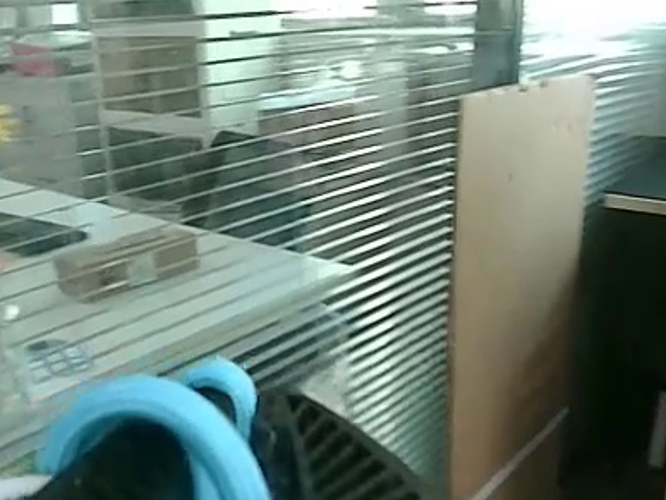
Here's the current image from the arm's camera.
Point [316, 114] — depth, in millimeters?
999 mm

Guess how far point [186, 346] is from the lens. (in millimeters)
897 mm

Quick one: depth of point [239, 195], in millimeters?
925 mm

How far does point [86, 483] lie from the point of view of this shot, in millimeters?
100 mm

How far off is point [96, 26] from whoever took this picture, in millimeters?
747 mm

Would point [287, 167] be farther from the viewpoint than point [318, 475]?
yep

